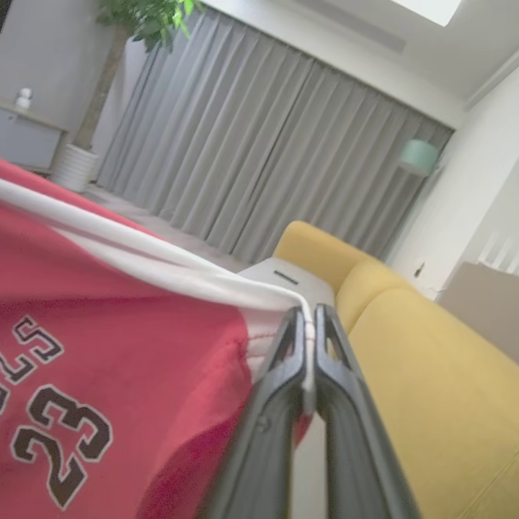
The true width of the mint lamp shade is 0.3 metres.
